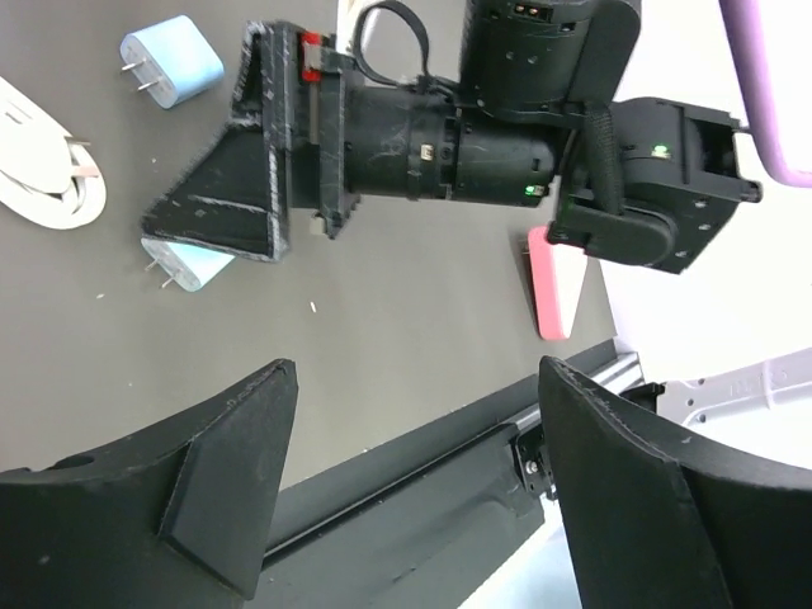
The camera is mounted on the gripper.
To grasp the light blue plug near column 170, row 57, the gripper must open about 4.9 cm.
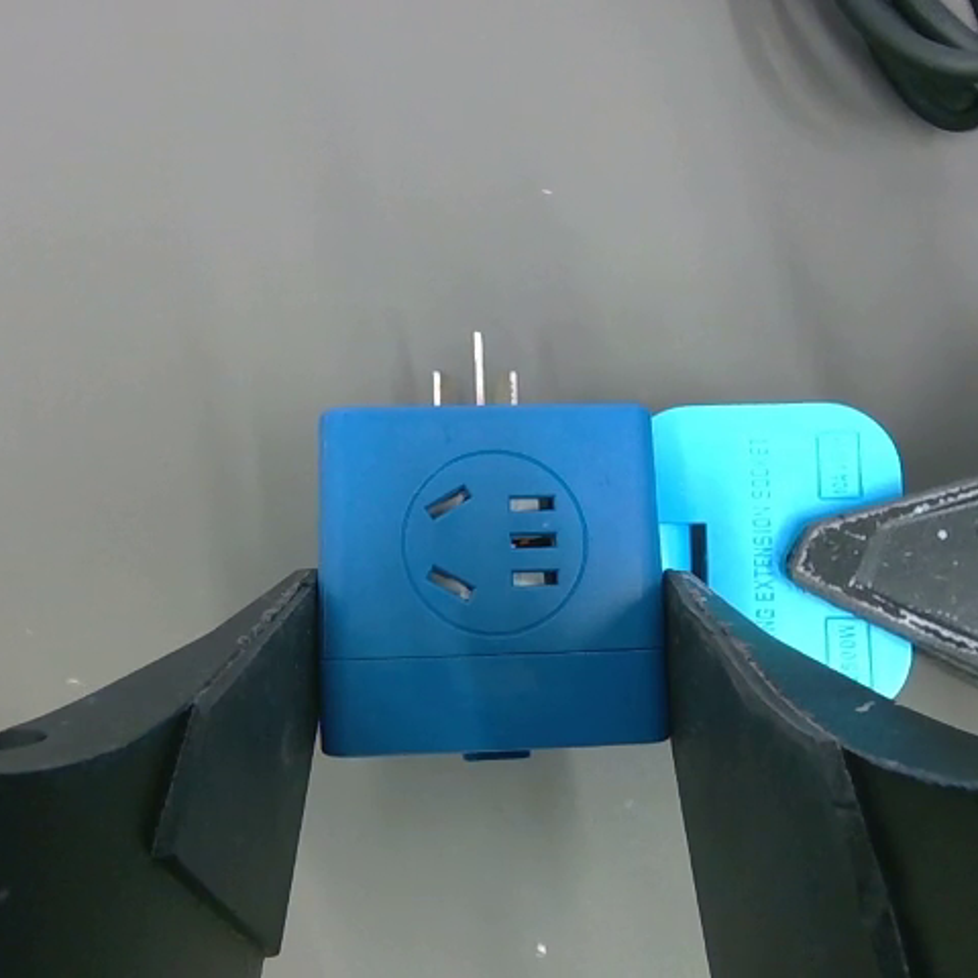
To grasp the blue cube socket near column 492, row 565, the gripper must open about 5.6 cm.
